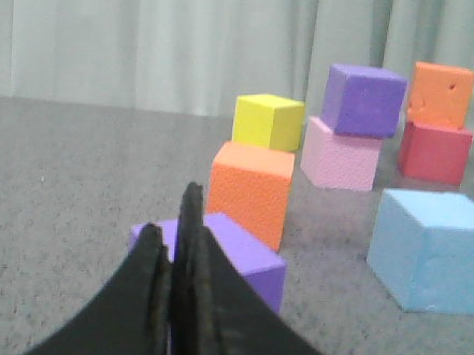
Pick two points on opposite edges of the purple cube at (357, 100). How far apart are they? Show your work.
True span ≈ 7.6 cm
Endpoints: (325, 94), (400, 109)
Apparent span = sqrt((400 - 325)^2 + (109 - 94)^2) = 76 px
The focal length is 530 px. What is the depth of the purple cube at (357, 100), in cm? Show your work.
Depth = focal length * true span / apparent span = 530 * 7.6 / 76 = 53.0 cm
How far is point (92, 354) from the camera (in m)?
0.067
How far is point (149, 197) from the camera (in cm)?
47.4
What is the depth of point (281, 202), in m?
0.387
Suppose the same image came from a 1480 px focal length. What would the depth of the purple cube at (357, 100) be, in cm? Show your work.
Depth = focal length * true span / apparent span = 1480 * 7.6 / 76 = 148.0 cm
